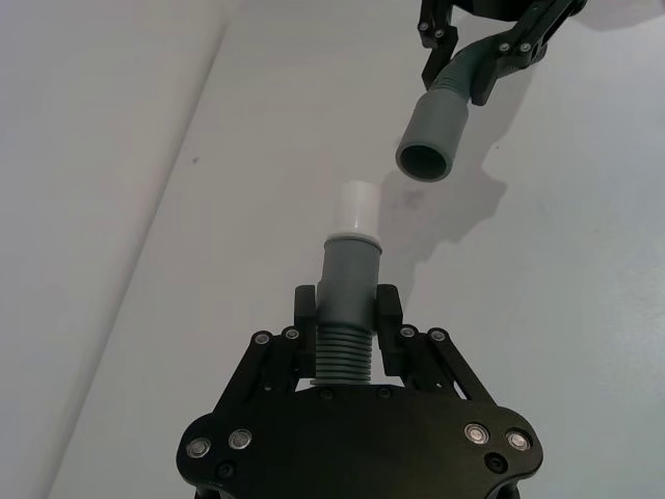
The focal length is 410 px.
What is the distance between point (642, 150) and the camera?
0.283m

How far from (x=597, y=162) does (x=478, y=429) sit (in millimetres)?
267

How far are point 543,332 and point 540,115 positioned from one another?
186 mm

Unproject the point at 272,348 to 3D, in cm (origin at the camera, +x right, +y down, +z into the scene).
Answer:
(-2.0, 3.4, 14.3)

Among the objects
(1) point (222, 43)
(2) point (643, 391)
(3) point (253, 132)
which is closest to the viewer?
(2) point (643, 391)

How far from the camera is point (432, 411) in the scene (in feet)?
0.360

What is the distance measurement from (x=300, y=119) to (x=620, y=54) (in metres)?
0.304

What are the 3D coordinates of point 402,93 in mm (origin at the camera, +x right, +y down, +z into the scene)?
(73, -162, 417)

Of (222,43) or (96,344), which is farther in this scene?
(222,43)

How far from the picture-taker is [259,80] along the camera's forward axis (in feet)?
1.802

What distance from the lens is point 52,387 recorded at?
1.113 ft

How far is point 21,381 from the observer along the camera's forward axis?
317 mm

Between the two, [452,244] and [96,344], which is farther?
[96,344]

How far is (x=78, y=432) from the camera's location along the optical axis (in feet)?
1.118

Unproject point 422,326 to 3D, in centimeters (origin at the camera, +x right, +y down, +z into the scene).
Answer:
(6.2, 5.1, 27.8)

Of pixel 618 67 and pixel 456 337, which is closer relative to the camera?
pixel 456 337

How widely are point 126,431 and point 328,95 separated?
0.392 meters

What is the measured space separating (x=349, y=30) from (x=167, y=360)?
0.451 metres

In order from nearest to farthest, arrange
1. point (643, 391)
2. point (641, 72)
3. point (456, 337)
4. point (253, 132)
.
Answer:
point (643, 391)
point (456, 337)
point (641, 72)
point (253, 132)

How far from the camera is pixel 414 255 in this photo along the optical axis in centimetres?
31.1

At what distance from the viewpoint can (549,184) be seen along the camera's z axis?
0.980 feet

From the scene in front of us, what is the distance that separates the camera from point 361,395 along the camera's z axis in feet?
0.375

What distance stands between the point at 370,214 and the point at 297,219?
0.208 m
